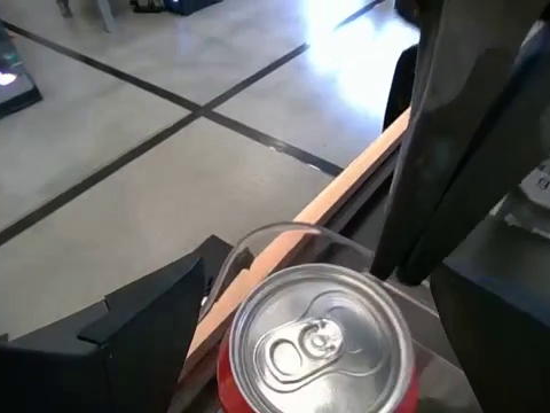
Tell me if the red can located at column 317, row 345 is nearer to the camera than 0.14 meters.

yes

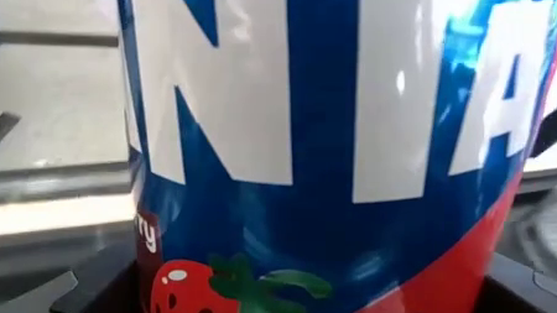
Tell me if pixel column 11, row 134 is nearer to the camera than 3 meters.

yes

